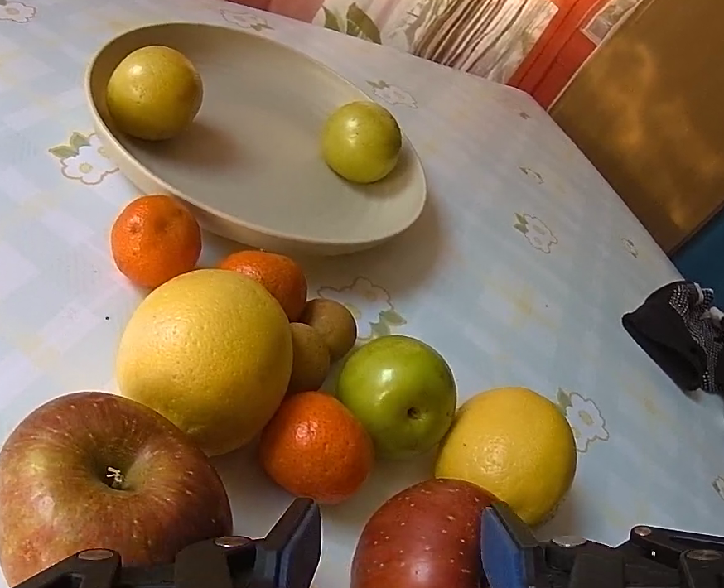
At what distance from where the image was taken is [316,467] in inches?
7.40

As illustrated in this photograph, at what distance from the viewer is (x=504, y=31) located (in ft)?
2.396

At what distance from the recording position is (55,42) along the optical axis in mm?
323

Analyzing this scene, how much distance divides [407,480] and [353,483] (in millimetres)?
50

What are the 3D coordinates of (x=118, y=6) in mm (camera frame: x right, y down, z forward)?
(-174, -210, 387)

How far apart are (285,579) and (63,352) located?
140 millimetres

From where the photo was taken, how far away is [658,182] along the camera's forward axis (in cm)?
87.2

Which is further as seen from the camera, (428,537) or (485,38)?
(485,38)

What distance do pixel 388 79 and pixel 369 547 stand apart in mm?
430

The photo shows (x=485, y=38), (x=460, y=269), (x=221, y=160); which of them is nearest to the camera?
(x=221, y=160)

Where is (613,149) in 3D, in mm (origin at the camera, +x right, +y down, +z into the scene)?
(372, -225, 864)

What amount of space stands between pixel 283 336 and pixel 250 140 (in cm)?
17.8

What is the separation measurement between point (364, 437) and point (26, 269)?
0.471 feet

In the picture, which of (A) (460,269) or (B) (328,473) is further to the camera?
(A) (460,269)

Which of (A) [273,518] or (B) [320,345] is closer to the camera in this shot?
(A) [273,518]

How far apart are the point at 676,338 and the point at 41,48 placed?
46.5 cm

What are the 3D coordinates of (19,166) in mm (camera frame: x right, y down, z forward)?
(-154, -61, 246)

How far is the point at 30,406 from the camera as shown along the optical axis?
181mm

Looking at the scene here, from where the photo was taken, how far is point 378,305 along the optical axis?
0.302m

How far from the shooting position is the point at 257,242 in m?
0.262

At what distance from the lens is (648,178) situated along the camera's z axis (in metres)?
0.874

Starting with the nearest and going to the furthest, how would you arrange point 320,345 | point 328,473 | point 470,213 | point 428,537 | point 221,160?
point 428,537 < point 328,473 < point 320,345 < point 221,160 < point 470,213

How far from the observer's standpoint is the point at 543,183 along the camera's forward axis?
0.526 metres
